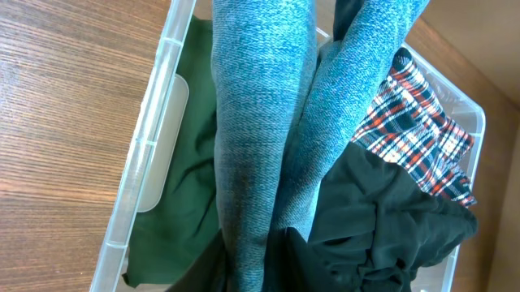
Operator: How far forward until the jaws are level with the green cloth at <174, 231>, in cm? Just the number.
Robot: 8.7
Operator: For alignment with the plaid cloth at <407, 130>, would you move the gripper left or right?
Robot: right
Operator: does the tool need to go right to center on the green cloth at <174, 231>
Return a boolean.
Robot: False
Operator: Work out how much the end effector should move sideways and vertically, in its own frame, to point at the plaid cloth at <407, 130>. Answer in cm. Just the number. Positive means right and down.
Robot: (13.9, 2.3)
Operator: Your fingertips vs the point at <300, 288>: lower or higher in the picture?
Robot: Higher
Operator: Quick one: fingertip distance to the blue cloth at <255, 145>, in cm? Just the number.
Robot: 3.9
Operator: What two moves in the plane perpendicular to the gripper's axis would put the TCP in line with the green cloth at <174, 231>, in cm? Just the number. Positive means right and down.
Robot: (-6.8, 8.0)
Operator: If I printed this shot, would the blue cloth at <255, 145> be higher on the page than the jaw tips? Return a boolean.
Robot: True
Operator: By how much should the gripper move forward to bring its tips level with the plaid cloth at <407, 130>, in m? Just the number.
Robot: 0.159
